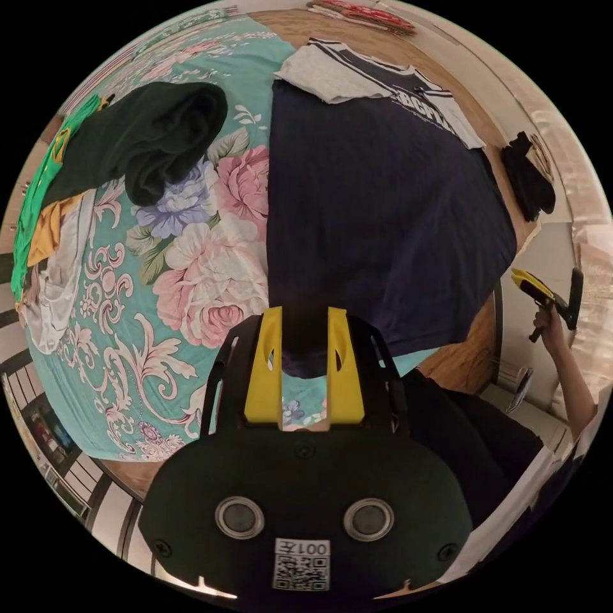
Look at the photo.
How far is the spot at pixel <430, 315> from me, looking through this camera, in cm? 20.7
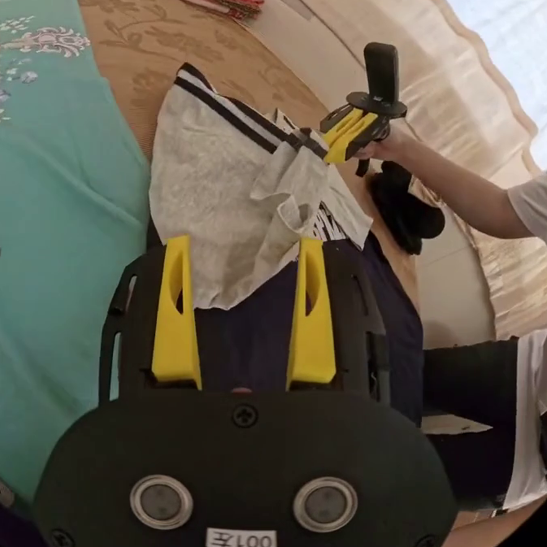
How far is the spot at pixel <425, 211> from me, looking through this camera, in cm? 57.1
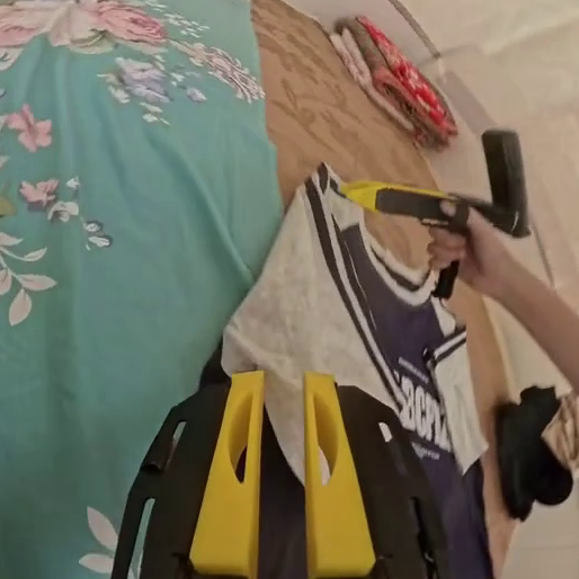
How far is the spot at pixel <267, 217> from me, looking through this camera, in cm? 29.3
